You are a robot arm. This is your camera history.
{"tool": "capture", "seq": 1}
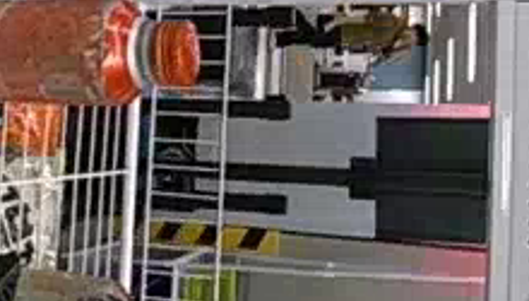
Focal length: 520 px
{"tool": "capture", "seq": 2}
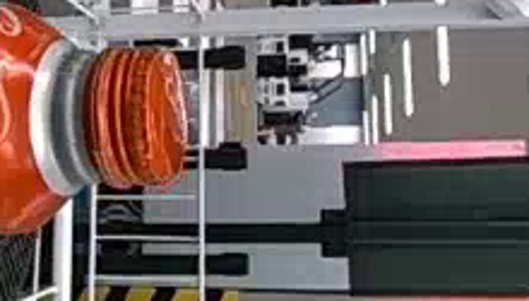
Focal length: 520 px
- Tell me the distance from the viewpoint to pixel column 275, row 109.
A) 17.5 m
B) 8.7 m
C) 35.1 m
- B
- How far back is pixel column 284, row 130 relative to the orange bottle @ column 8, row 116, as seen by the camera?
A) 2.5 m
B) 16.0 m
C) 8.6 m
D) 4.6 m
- C
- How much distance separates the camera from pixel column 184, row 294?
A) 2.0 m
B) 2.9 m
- A
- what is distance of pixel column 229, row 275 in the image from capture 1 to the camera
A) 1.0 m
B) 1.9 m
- B
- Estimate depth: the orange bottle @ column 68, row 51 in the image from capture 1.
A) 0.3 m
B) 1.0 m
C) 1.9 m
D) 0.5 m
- A
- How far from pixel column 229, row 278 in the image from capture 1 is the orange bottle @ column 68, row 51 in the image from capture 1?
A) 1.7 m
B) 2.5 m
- A
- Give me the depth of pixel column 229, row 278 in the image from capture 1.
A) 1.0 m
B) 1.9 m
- B
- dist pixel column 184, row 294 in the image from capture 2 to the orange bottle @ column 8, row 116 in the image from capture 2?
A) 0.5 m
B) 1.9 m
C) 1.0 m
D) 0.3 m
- B
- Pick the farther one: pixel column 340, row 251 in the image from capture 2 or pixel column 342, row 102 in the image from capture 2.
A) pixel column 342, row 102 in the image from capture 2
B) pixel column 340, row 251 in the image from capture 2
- A
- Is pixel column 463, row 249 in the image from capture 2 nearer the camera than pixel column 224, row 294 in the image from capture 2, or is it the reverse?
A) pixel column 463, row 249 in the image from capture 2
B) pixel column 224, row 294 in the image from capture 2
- A
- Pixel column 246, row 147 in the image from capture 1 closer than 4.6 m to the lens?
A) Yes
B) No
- A
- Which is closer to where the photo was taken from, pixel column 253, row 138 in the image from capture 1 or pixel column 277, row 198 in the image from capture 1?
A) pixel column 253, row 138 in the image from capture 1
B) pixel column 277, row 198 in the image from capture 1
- B
